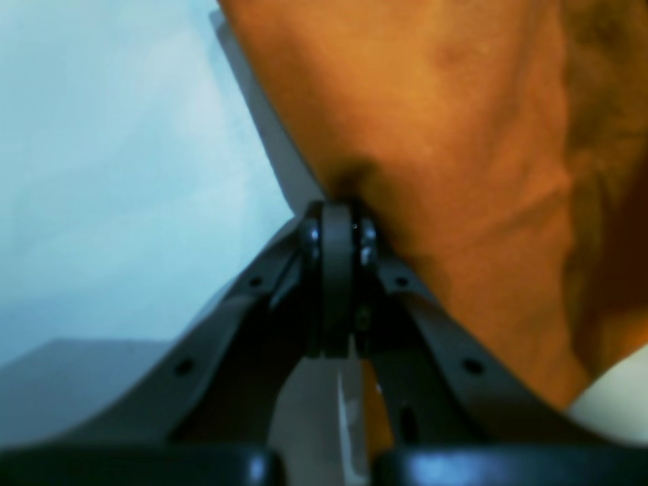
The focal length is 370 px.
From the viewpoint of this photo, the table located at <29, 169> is 10 cm away.
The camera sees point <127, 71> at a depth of 11 cm.
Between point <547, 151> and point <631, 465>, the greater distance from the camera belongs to point <547, 151>.
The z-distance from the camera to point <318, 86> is 11 cm.
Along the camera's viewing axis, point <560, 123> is 15 cm out.
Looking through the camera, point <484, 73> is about 13 cm away.
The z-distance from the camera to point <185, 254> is 11 cm.
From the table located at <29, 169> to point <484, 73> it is 15 cm.
